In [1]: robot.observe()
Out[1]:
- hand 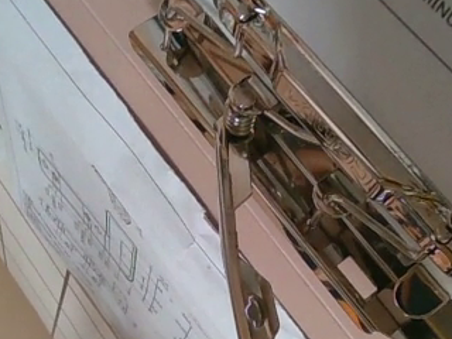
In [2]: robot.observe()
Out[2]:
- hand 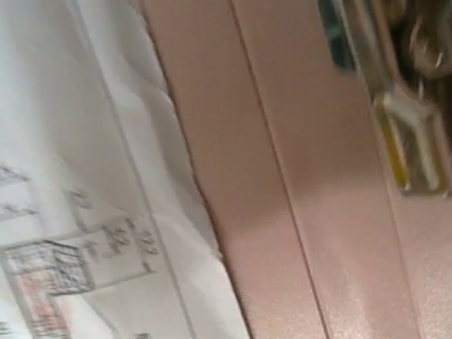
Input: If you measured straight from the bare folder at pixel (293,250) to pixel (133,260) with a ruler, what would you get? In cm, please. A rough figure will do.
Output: 3
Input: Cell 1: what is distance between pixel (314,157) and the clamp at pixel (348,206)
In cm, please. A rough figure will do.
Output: 1
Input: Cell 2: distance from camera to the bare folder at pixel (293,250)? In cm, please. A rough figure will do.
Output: 11
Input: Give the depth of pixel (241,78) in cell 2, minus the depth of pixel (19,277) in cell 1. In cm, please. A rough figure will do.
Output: -52
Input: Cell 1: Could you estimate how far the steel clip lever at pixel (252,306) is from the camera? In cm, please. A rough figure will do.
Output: 9
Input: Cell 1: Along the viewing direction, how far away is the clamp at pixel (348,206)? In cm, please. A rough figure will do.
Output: 10
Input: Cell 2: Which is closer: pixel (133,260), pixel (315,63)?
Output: pixel (315,63)
